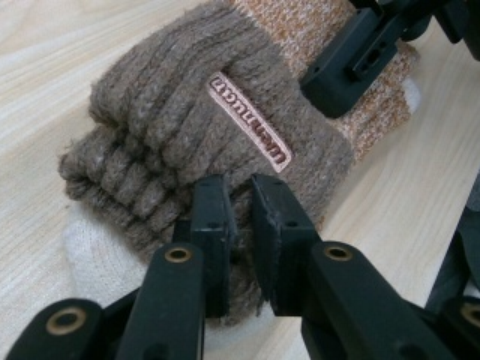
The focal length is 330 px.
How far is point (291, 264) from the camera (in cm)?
7.6
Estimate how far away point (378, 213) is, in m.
0.174
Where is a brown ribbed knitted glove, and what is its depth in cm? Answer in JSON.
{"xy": [201, 110], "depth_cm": 10.3}
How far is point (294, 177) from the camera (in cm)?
11.5
